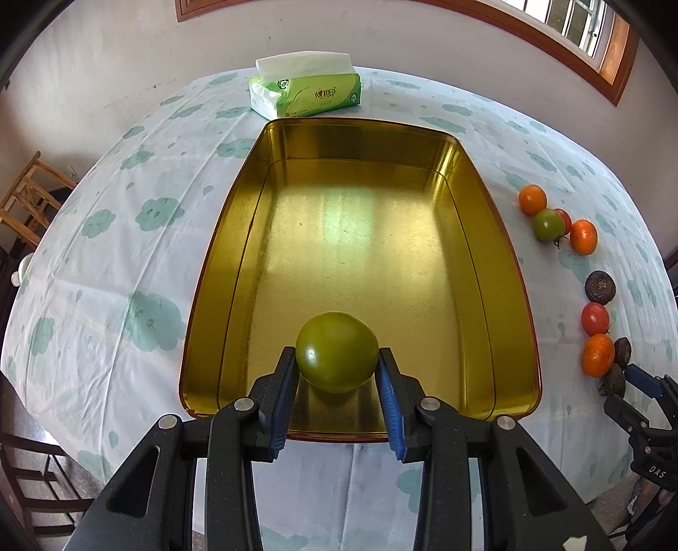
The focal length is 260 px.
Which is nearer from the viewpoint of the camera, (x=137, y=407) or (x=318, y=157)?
(x=137, y=407)

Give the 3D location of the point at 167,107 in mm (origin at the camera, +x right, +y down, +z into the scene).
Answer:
(-349, -372, 353)

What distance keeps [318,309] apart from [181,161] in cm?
25.3

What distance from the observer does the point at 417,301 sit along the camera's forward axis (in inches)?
6.70

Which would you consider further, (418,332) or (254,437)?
(418,332)

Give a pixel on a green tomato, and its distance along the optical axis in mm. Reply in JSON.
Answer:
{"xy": [337, 358], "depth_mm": 103}

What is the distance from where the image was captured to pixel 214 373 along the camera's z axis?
0.423ft

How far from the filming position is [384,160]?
233 mm

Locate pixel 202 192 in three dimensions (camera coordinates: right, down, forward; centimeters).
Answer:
(-13.0, -9.3, 21.6)

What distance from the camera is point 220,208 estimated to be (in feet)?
0.68

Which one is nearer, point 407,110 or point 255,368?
point 255,368

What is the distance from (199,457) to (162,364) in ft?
0.35

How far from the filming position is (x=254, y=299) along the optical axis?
16.6 centimetres

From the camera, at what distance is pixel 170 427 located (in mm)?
62

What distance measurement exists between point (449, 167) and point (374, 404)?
216 millimetres

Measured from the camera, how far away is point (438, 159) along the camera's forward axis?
0.22 metres

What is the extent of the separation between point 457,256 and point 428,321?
0.06m

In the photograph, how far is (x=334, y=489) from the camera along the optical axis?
114mm
